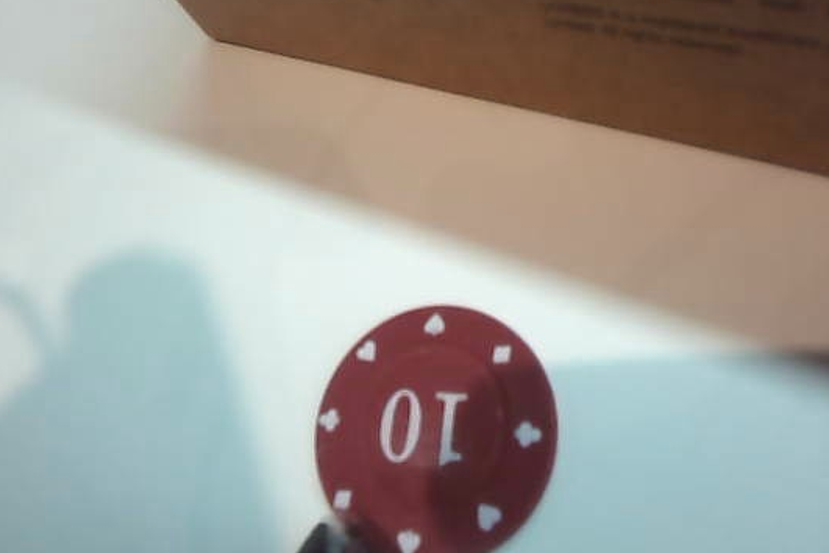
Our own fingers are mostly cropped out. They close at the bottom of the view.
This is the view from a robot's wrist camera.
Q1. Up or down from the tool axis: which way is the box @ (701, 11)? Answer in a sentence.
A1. To aim directly at the box @ (701, 11), the end effector must shift, in its own frame, up.

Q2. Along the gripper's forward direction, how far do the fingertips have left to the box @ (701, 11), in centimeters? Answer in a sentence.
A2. To be level with the box @ (701, 11), the gripper must still advance 2.6cm.

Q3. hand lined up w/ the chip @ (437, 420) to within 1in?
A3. yes

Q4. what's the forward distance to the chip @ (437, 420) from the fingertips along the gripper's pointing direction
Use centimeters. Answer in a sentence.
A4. Looking down the gripper's axis, the fingertips are behind the chip @ (437, 420) by 1.7cm.

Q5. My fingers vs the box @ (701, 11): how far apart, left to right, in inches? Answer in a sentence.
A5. The side offset from the fingertips to the box @ (701, 11) works out to 1.7in right.

